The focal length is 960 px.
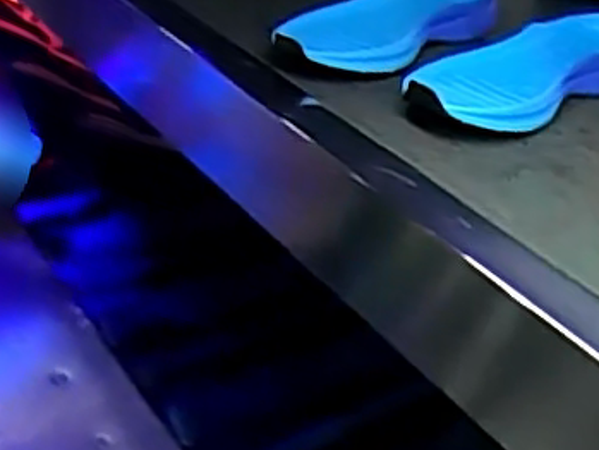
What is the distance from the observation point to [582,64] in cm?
74.7

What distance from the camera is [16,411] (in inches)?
41.57

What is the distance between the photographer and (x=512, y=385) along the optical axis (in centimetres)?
86.1

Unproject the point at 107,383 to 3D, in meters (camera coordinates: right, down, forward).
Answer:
(-0.202, 0.167, 1.074)

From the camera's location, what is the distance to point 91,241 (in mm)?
1337

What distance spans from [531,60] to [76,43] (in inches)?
18.83

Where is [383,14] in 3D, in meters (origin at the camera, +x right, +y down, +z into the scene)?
(0.073, -0.184, 0.825)

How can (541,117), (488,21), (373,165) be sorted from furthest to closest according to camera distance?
(488,21)
(541,117)
(373,165)

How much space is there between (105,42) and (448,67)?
35.4cm

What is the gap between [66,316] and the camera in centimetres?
116.0

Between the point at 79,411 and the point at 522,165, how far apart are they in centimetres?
59.5

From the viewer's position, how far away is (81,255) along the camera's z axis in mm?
1329

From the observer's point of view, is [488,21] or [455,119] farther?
[488,21]

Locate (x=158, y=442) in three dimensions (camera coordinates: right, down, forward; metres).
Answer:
(-0.138, 0.215, 1.002)

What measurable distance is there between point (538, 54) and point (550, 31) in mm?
30

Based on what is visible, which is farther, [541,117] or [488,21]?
[488,21]

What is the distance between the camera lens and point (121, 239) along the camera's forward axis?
135.9 centimetres

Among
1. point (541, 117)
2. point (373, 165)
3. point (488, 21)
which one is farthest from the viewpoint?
point (488, 21)

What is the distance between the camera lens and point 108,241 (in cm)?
134.7

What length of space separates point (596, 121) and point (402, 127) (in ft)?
0.531

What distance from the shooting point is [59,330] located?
3.732ft

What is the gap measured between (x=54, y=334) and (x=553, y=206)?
0.697 metres
